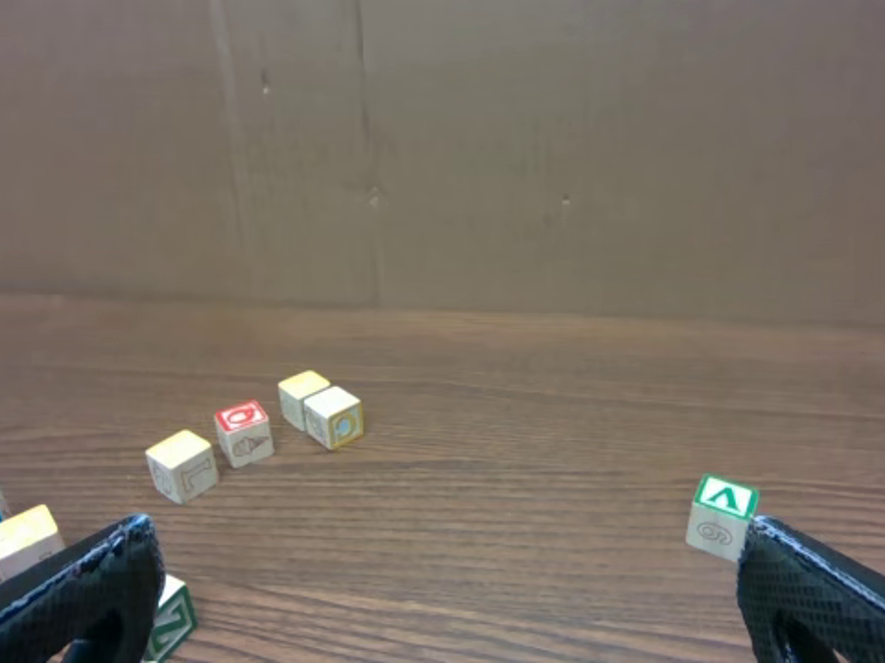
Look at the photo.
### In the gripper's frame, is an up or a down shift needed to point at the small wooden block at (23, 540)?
down

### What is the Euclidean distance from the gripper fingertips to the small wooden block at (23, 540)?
roughly 31.8 cm

